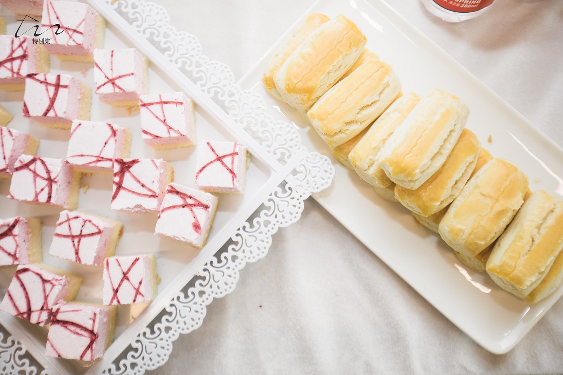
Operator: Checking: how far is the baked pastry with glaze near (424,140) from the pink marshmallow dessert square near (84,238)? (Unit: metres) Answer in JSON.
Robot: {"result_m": 0.257}
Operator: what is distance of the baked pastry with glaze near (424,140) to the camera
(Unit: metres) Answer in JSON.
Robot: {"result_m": 0.290}
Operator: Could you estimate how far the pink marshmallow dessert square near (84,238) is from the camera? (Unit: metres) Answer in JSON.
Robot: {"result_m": 0.324}
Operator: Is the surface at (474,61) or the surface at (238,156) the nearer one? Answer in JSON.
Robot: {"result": "surface at (238,156)"}
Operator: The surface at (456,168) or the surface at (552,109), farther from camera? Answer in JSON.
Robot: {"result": "surface at (552,109)"}
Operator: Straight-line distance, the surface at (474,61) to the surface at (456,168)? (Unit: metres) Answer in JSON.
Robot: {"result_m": 0.133}
